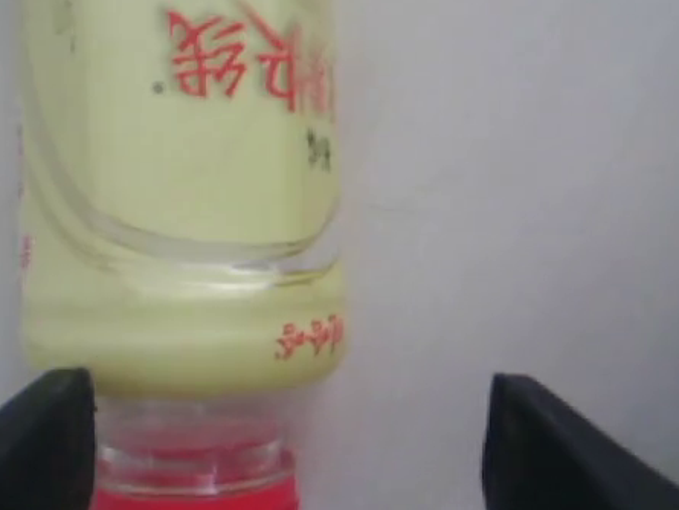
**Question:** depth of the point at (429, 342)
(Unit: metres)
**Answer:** 0.170m.

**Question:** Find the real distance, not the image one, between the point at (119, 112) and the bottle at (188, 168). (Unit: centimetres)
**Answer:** 1.5cm.

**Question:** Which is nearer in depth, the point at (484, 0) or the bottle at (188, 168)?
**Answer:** The bottle at (188, 168).

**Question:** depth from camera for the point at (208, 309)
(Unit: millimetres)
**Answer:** 119mm.

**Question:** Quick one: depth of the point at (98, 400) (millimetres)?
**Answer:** 130mm.

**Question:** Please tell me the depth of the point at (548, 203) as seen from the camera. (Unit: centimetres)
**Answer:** 16.6cm.

